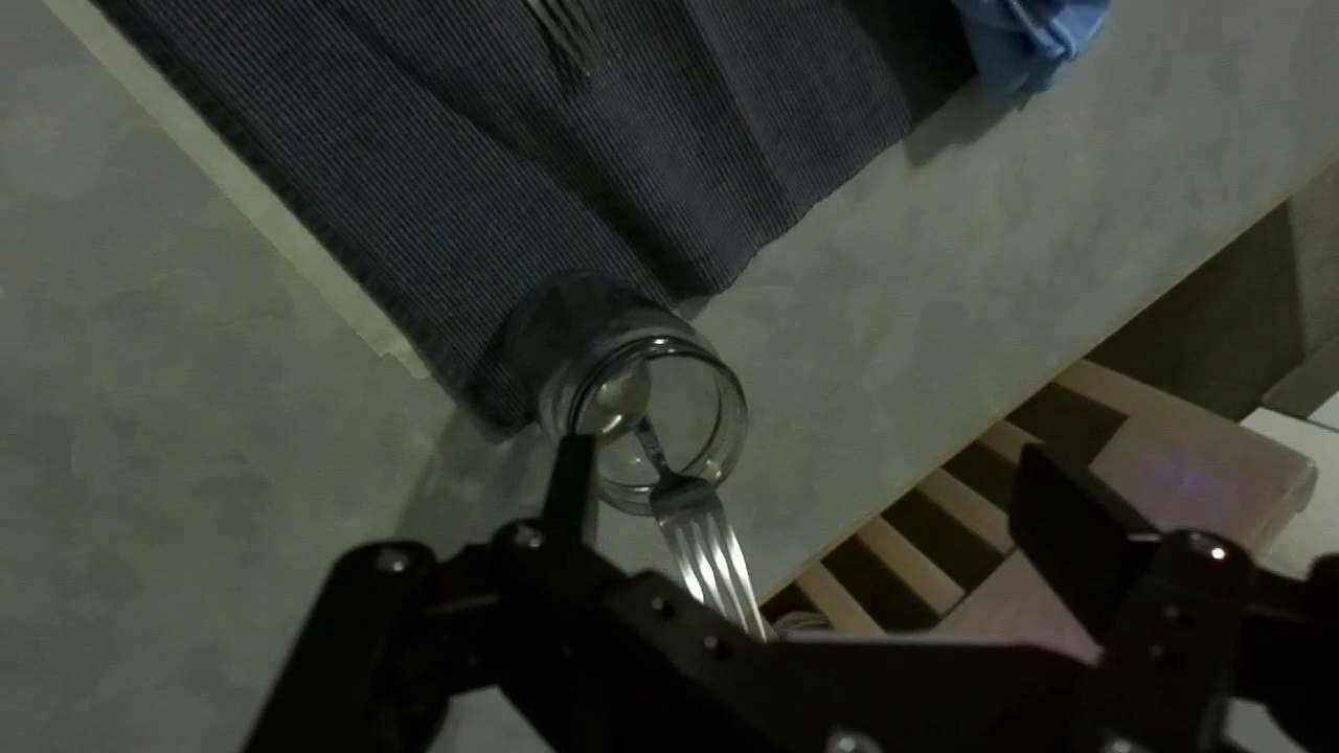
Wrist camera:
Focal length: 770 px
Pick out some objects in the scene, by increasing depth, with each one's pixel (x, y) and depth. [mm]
- clear glass jar: [599, 358], 281 mm
- silver metal fork: [689, 515], 300 mm
- dark striped cloth placemat: [440, 151], 354 mm

